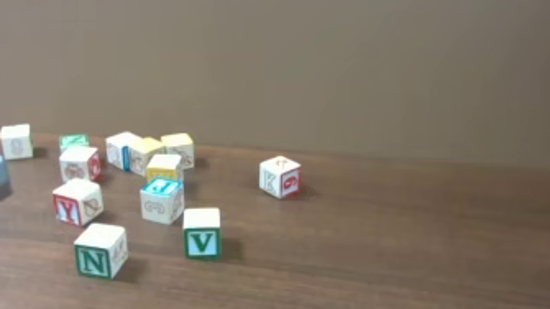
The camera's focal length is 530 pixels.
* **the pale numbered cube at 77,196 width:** 4.1cm
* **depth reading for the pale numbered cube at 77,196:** 47.5cm
